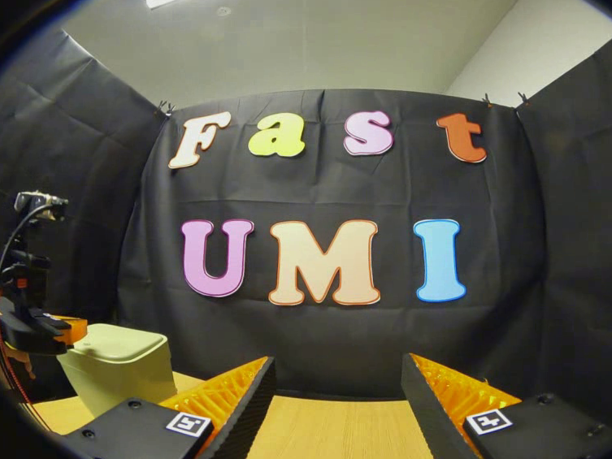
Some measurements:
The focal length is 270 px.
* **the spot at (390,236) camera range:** 0.842 metres
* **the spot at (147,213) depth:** 1.107 metres
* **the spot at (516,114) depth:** 0.915 metres
